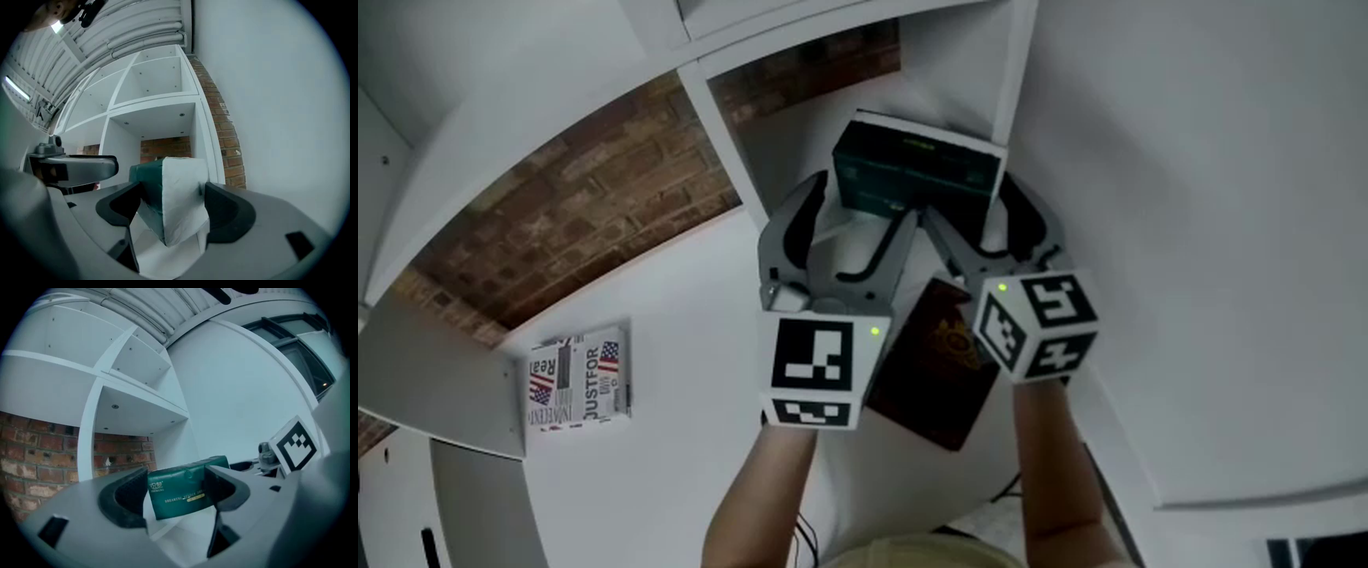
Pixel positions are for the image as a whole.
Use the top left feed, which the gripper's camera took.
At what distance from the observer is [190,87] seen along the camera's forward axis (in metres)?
0.228

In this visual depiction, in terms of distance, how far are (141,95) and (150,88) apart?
72 millimetres

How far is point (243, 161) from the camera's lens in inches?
15.91

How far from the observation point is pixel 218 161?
0.482 ft

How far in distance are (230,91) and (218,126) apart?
249 mm

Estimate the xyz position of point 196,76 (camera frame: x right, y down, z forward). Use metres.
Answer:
(0.219, -0.630, 0.666)

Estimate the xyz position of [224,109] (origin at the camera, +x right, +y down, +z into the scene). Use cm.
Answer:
(36.3, -22.9, 52.6)

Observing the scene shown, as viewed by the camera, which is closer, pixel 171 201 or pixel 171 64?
pixel 171 201

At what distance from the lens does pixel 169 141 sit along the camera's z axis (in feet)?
1.578

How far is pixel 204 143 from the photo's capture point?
0.526ft

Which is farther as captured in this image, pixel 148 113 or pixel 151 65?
pixel 151 65

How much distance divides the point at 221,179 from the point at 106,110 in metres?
0.829

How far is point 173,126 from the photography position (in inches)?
11.77

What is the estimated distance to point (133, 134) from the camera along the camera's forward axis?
33.2 cm

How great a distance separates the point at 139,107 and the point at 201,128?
168mm

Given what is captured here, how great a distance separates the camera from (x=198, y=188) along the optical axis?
0.077 m

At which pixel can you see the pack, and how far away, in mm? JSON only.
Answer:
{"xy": [171, 200], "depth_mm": 64}

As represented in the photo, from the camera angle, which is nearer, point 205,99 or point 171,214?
point 171,214
